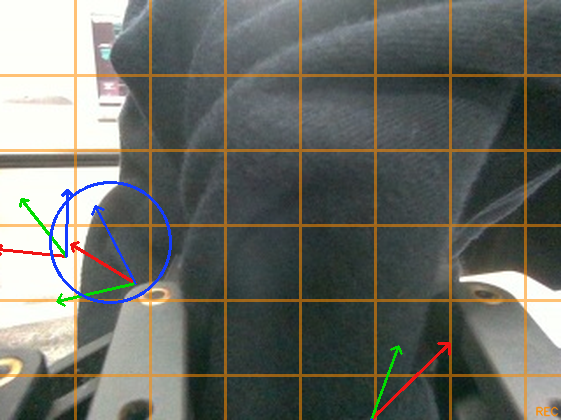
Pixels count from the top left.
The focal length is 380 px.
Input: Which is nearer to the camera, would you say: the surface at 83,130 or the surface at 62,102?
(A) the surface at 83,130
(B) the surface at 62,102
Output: A
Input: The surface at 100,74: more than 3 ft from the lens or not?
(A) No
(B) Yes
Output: B
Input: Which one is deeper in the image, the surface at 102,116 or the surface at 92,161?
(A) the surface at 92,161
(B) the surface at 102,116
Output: B
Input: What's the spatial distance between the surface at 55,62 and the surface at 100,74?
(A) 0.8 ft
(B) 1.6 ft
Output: A
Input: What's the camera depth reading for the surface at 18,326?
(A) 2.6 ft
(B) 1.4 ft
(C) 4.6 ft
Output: C
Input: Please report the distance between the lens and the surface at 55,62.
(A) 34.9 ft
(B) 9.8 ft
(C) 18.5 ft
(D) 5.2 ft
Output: D
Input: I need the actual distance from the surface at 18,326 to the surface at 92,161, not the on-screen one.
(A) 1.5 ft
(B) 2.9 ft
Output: B
